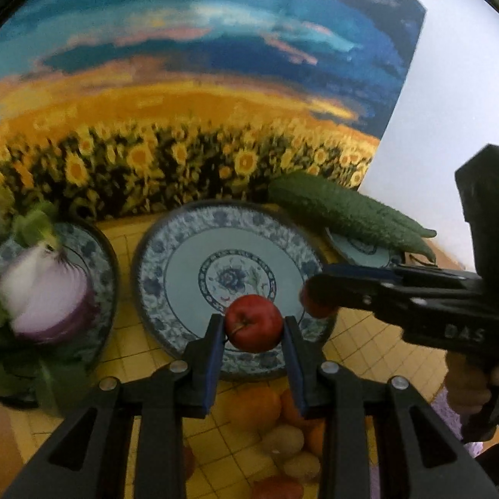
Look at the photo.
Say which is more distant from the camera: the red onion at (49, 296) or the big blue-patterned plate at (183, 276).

The big blue-patterned plate.

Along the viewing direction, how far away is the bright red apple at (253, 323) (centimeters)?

About 10.8 cm.

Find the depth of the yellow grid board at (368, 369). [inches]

About 7.2 in.

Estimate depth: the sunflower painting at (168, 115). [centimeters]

About 16.6 cm.

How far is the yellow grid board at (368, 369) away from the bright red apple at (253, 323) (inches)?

About 5.9 in.

